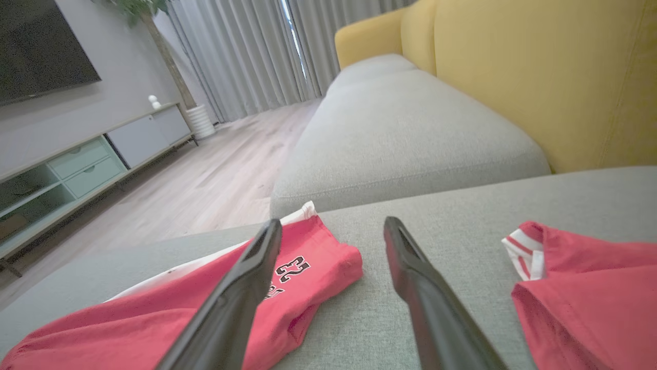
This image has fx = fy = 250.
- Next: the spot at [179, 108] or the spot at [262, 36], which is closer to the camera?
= spot at [179, 108]
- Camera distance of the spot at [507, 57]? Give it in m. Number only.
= 0.57
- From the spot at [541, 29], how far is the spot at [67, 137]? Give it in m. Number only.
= 2.86
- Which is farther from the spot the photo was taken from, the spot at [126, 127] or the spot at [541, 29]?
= spot at [126, 127]
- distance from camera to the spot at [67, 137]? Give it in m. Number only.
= 1.90
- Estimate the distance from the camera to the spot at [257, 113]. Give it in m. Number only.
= 3.62
